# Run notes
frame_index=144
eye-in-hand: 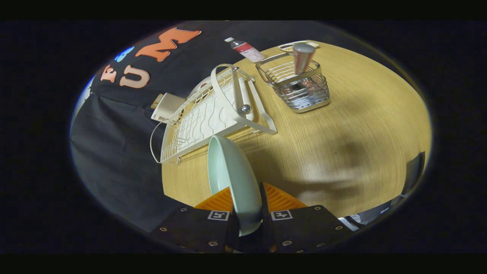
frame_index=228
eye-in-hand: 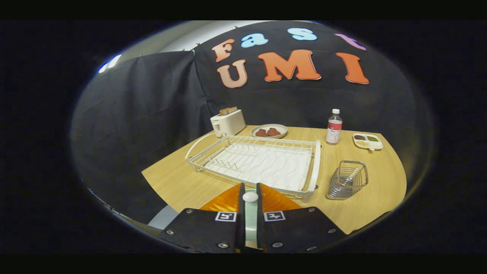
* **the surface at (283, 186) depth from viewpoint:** 13.1 inches
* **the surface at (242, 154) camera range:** 20.5 inches
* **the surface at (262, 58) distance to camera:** 23.8 inches
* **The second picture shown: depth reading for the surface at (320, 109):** 23.5 inches
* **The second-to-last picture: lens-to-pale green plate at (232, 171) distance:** 4.1 inches
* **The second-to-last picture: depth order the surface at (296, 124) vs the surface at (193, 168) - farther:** The surface at (193, 168)
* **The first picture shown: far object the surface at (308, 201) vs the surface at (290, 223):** The surface at (308, 201)
